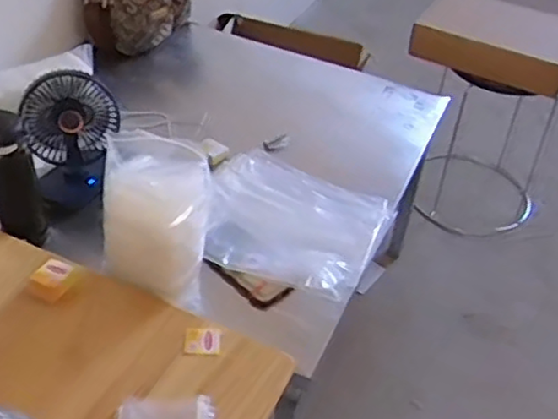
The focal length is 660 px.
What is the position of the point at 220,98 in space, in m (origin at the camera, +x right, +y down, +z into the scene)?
(-0.138, -0.264, 1.571)

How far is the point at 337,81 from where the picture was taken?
1.481 metres

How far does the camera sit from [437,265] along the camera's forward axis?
169.0cm

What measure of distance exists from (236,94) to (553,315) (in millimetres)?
920

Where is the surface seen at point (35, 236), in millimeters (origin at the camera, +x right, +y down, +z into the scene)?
(-369, 42, 1008)

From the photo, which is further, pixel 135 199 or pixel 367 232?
pixel 367 232

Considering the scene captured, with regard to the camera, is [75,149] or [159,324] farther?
[75,149]

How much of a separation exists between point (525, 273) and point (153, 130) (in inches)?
39.17

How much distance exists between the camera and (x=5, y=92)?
114.7 cm

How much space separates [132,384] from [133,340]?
71mm

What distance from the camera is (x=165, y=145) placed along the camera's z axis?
85.0cm

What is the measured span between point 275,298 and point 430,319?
74.5 centimetres

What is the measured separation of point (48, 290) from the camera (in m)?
0.867

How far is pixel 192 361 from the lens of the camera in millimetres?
816

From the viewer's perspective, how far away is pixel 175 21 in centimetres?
154.8

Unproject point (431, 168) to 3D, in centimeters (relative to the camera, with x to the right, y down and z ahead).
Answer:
(45.1, -12.1, 194.1)

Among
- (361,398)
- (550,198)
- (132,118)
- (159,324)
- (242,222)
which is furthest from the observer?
(550,198)

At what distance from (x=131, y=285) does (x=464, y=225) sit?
113.5 cm

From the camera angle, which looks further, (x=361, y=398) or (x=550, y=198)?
(x=550, y=198)

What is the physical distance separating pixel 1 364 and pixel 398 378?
957mm

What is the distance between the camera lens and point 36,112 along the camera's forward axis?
1.019 m

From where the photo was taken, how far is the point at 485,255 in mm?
1705

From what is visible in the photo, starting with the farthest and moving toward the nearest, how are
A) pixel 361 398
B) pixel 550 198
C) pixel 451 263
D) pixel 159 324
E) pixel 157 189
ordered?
pixel 550 198 > pixel 451 263 > pixel 361 398 > pixel 159 324 > pixel 157 189
